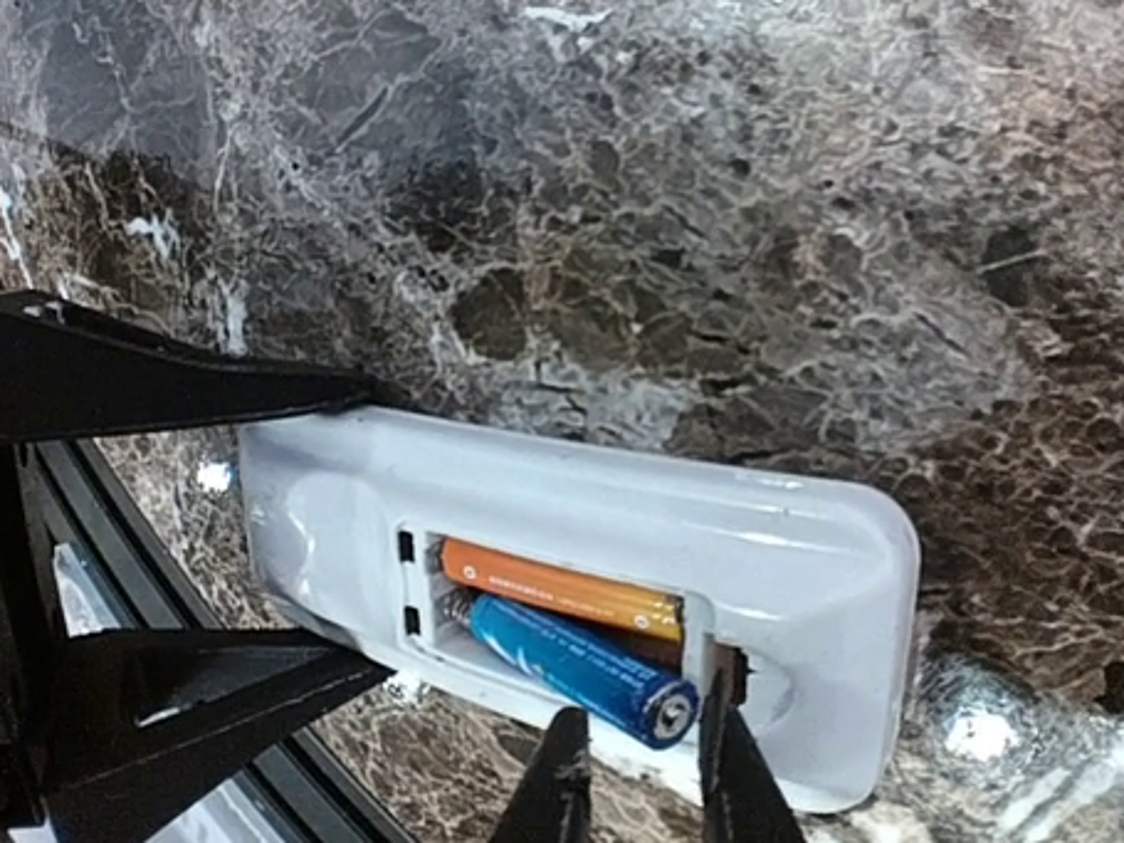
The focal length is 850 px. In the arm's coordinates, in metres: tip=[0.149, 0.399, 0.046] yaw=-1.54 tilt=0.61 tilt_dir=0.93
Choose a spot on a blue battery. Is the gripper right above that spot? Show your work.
Blue battery: pixel (641, 698)
Going straight down, the gripper lands at: (695, 689)
Offset right in the image: about -0.005 m
Offset up in the image: about -0.001 m
Image right, in the arm's axes = (cos(yaw), sin(yaw)) = (cos(-1.54), sin(-1.54)) = (0.031, -1.000)
Image up, in the arm's axes = (-sin(yaw), cos(yaw)) = (1.000, 0.031)
Move = offset right * image right + offset up * image up = -0.005 * (0.031, -1.000) + (-0.001) * (1.000, 0.031) = (-0.001, 0.005) m
Goal = tip + move = (0.149, 0.399) + (-0.001, 0.005) = (0.148, 0.404) m
Distance to move = sqrt((-0.001)^2 + 0.005^2) = 0.005 m
Lined up (within 0.02 m)? 0.005 < 0.02, so yes
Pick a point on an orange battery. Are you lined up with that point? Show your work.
Orange battery: pixel (596, 599)
Going straight down, the gripper lands at: (695, 689)
Offset right in the image: about -0.016 m
Offset up in the image: about 0.009 m
Image right, in the arm's axes = (cos(yaw), sin(yaw)) = (cos(-1.54), sin(-1.54)) = (0.031, -1.000)
Image up, in the arm's axes = (-sin(yaw), cos(yaw)) = (1.000, 0.031)
Move = offset right * image right + offset up * image up = -0.016 * (0.031, -1.000) + 0.009 * (1.000, 0.031) = (0.009, 0.016) m
Goal = tip + move = (0.149, 0.399) + (0.009, 0.016) = (0.158, 0.415) m
Distance to move = sqrt(0.009^2 + 0.016^2) = 0.018 m
Lined up (within 0.02 m)? 0.018 < 0.02, so yes
